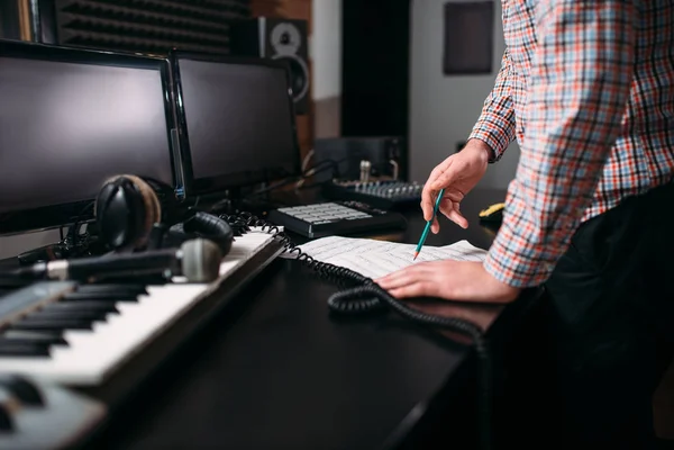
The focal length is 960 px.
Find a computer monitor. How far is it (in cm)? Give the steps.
Pixel: (234, 122)
Edge pixels: (211, 55), (254, 183)
Span in the image = sqrt((254 - 211)^2 + (183 - 55)^2) = 135 px
Real span ≈ 26.4 cm
Distance from the camera = focal length * real span / span in the image = 960 * 26.4 / 135 = 187.7 cm
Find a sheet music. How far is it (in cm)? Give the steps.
Pixel: (383, 254)
Edge pixels: (300, 248), (484, 254)
Span in the image = sqrt((484 - 300)^2 + (254 - 248)^2) = 184 px
Real span ≈ 27.3 cm
Distance from the camera = focal length * real span / span in the image = 960 * 27.3 / 184 = 142.4 cm
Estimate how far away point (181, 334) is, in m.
1.06
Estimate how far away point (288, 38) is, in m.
2.45
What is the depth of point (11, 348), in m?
0.97
